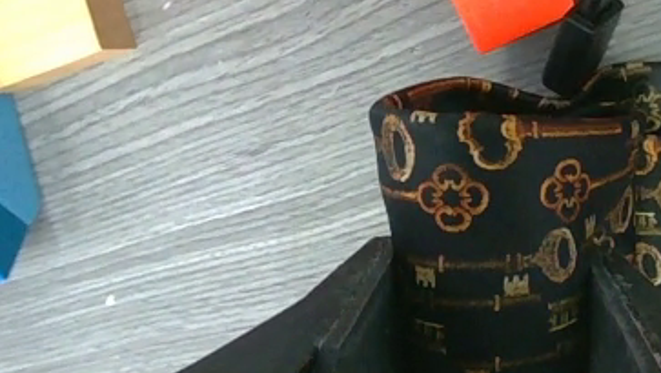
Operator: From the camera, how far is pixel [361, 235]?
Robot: approx. 207 mm
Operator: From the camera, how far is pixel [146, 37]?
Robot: approx. 230 mm
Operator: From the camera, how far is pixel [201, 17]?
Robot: approx. 219 mm
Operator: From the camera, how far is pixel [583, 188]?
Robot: approx. 119 mm
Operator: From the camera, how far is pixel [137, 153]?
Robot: approx. 242 mm
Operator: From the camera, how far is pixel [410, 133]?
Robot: approx. 120 mm
